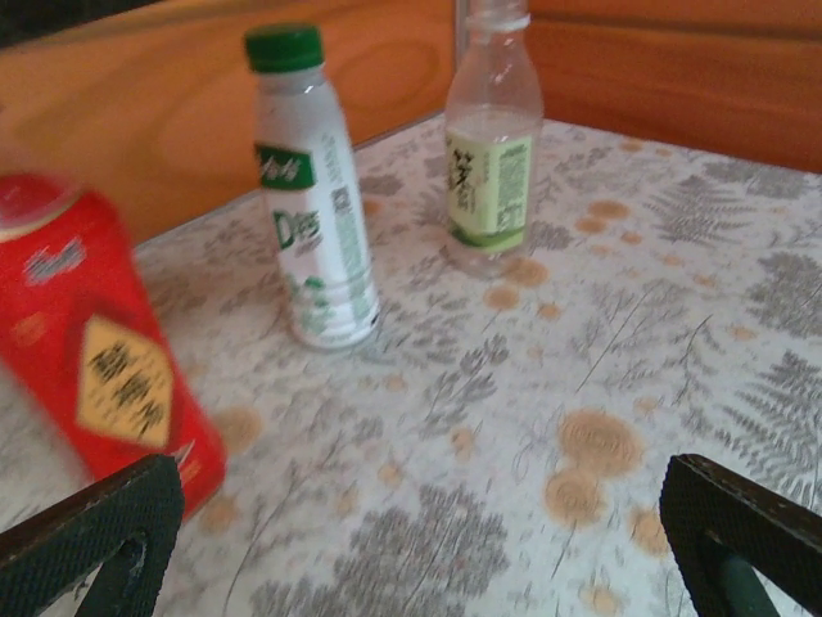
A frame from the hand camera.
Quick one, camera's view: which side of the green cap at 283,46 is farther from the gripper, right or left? left
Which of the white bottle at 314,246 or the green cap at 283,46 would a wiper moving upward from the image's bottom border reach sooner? the white bottle
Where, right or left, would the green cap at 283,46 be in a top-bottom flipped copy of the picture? left
